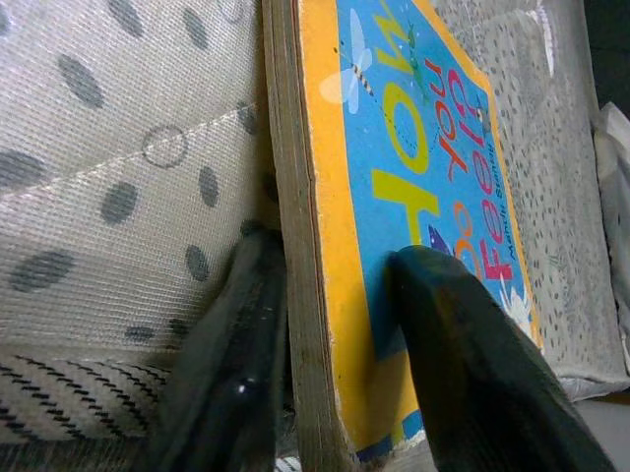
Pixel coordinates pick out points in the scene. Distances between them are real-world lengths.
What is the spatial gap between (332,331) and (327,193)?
0.030 metres

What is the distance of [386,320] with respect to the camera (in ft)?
0.322

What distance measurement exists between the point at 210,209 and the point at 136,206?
18 millimetres

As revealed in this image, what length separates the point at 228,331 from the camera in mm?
65

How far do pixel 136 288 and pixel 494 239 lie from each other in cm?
16.3

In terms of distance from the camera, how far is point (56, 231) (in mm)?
66

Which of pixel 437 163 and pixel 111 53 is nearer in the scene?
pixel 111 53

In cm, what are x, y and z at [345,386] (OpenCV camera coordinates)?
(0.6, 3.1, 8.2)

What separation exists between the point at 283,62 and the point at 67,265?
6.5 centimetres

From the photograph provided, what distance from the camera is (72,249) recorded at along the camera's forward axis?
2.68 inches

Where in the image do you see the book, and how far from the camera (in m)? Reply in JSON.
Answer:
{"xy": [413, 177], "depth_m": 0.131}

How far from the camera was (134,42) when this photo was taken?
77 millimetres

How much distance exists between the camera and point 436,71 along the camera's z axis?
0.558 feet

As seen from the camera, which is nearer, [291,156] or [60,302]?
[60,302]

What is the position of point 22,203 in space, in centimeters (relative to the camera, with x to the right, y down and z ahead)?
(-4.5, -0.5, 6.1)

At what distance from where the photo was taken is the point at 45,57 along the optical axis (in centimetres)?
6.5

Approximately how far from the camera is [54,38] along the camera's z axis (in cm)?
6.7

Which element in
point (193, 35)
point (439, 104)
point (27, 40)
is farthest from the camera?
point (439, 104)
